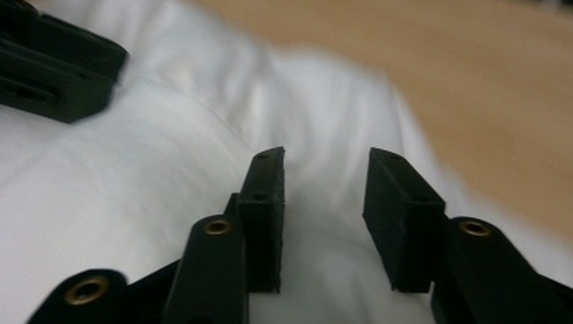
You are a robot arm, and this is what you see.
distance from point x=258, y=273 to the garment seen at x=89, y=207 is roughly 160 mm
The distance between the lens and the garment seen at x=89, y=207 is 198 mm.
In this image, the depth of point x=137, y=189 is roughly 203 mm.
From where the picture was taken, point x=314, y=6 is about 342 mm away.
From where the picture was taken, point x=393, y=102 is about 243 mm away.
The distance from the camera to point x=258, y=273 is 82 mm.
As for point x=420, y=191 and point x=375, y=176, the farther away is point x=375, y=176.
